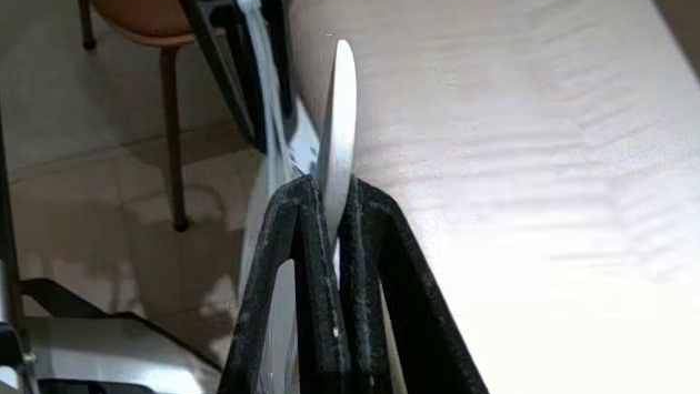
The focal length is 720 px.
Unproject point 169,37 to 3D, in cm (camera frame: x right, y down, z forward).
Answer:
(-20.1, -17.6, 78.2)

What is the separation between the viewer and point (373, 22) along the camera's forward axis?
1.412 feet

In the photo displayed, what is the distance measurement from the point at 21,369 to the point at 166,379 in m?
0.319

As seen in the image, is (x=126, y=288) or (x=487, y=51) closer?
(x=487, y=51)

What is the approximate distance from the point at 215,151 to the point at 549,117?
85.7 centimetres

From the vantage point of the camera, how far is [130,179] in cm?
116.6

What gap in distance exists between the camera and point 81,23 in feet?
4.226

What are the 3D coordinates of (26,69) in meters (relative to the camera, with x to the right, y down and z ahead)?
(-0.586, -0.231, 1.245)

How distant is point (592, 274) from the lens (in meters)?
0.377

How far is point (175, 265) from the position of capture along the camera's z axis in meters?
1.109

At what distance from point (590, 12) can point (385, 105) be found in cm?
14.3

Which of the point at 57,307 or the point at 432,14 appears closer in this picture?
the point at 432,14

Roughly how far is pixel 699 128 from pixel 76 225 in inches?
37.49

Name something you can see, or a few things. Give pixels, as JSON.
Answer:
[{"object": "comb", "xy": [342, 114]}]

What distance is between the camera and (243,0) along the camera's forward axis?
24.7 centimetres

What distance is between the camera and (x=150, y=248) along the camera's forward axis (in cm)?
111.7

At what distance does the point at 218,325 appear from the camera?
1.076 meters
